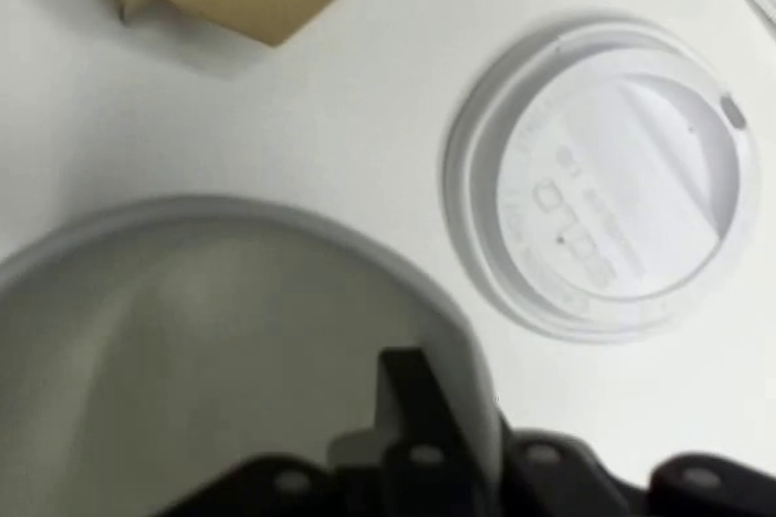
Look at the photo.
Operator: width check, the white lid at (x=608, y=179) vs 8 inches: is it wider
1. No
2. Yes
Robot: 1
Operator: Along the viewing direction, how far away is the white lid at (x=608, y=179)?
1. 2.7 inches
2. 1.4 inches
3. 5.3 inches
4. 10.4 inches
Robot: 4
